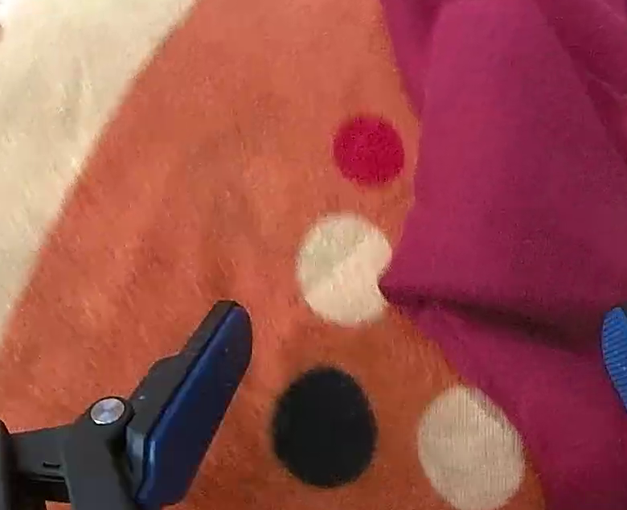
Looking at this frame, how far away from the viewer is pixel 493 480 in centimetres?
11.9

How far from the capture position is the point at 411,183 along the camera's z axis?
17.0 cm

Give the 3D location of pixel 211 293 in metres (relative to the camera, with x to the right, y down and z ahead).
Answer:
(-0.029, 0.011, 0.137)

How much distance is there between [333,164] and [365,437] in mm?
90

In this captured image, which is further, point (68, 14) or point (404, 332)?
point (68, 14)

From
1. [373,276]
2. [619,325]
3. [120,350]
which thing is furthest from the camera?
[373,276]

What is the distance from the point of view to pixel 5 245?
126 mm

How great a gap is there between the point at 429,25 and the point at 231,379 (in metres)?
0.154

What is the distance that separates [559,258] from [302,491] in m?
0.096

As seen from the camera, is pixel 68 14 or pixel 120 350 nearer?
pixel 120 350

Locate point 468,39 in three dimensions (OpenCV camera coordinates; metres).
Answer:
(0.053, -0.076, 0.157)

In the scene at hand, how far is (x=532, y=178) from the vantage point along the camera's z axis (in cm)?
13.5

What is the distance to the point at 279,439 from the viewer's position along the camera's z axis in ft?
0.397

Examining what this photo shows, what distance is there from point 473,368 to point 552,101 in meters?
0.090

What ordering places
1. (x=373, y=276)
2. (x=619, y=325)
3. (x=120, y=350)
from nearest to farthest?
(x=619, y=325) → (x=120, y=350) → (x=373, y=276)

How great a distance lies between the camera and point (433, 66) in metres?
0.166

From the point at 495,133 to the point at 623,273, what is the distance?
61 millimetres

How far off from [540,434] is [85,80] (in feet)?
0.601

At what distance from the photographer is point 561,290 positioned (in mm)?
129

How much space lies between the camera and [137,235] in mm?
139

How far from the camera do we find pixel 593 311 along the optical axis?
12.8 centimetres

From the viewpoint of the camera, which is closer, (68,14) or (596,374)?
(596,374)

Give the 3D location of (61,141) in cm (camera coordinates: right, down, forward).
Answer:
(-8.4, -3.2, 14.5)
